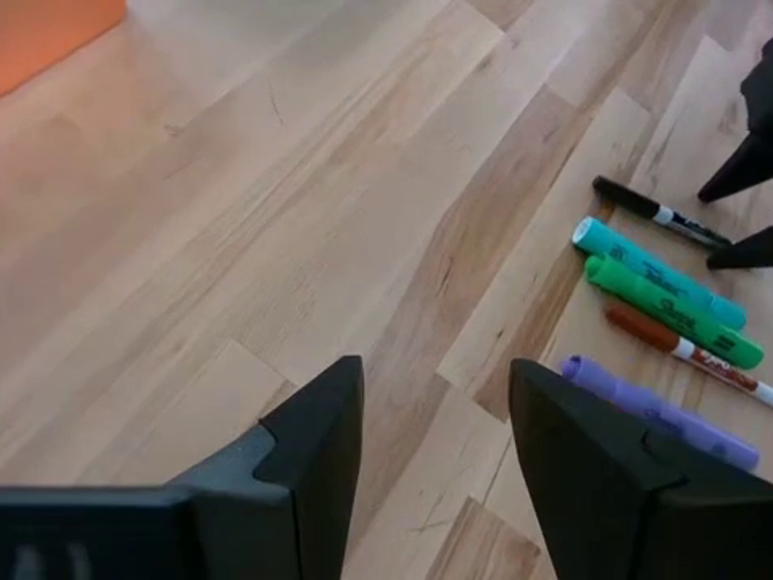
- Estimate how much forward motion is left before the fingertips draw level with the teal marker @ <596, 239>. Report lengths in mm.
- About 209 millimetres along the axis.
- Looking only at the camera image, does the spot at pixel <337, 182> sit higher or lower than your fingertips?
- In the camera image, the spot at pixel <337, 182> appears higher than the fingertips.
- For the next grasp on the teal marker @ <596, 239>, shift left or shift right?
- Right for the teal marker @ <596, 239>.
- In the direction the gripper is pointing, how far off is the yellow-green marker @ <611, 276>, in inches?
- 7.7 inches in the pointing direction.
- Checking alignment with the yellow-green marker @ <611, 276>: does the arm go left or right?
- Right, I think.
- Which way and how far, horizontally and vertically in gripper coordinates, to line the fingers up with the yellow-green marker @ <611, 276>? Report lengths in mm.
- It's 114 millimetres right and 39 millimetres down in the gripper's frame.
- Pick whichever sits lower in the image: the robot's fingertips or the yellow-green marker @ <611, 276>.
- The robot's fingertips are lower in the image.
